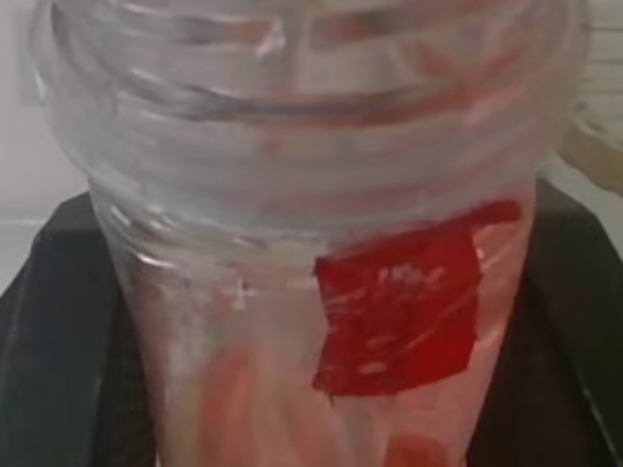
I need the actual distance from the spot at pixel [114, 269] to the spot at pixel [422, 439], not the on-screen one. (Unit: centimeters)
About 2.5 cm
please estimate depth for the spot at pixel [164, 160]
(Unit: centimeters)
About 6.0 cm
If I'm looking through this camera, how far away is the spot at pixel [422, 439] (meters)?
About 0.069 m
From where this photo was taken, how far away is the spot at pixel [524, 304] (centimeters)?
About 6.9 cm
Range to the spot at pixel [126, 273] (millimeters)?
About 66 mm
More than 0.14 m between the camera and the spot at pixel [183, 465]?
No
